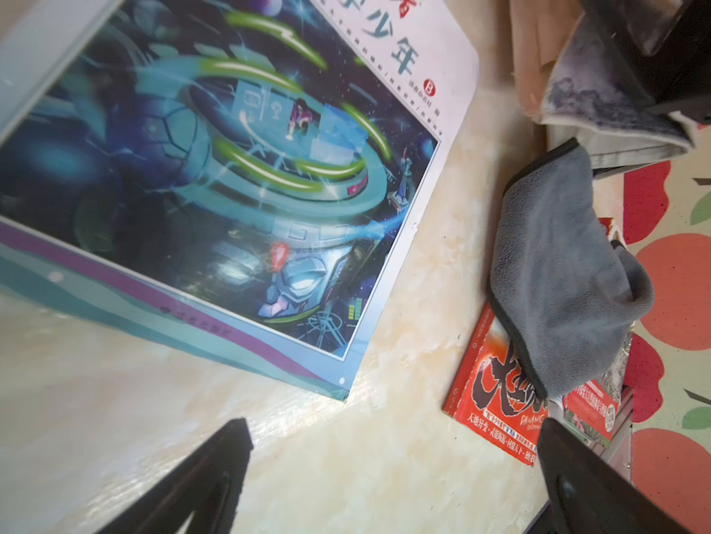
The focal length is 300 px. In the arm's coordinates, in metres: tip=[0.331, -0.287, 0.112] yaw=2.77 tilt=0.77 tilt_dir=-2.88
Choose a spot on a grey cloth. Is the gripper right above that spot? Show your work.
Grey cloth: pixel (569, 290)
Where the gripper would land: (291, 350)
Gap right in the image: about 0.282 m
Gap up in the image: about 0.012 m
Image right, in the arm's axes = (cos(yaw), sin(yaw)) = (cos(2.77), sin(2.77)) = (-0.932, 0.363)
Image up, in the arm's axes = (-sin(yaw), cos(yaw)) = (-0.363, -0.932)
Move = gap right * image right + gap up * image up = 0.282 * (-0.932, 0.363) + 0.012 * (-0.363, -0.932) = (-0.267, 0.091) m
New position = tip + move = (0.331, -0.287) + (-0.267, 0.091) = (0.064, -0.196) m
Length of the move = sqrt((-0.267)^2 + 0.091^2) = 0.282 m
Lined up (within 0.02 m)? 0.282 >= 0.02, so no
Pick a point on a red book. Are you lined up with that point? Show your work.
Red book: pixel (492, 401)
Where the gripper would land: (291, 350)
Gap right in the image: about 0.174 m
Gap up in the image: about -0.075 m
Image right, in the arm's axes = (cos(yaw), sin(yaw)) = (cos(2.77), sin(2.77)) = (-0.932, 0.363)
Image up, in the arm's axes = (-sin(yaw), cos(yaw)) = (-0.363, -0.932)
Move = gap right * image right + gap up * image up = 0.174 * (-0.932, 0.363) + (-0.075) * (-0.363, -0.932) = (-0.135, 0.133) m
New position = tip + move = (0.331, -0.287) + (-0.135, 0.133) = (0.196, -0.154) m
Length of the move = sqrt((-0.135)^2 + 0.133^2) = 0.190 m
Lined up (within 0.02 m)? 0.190 >= 0.02, so no
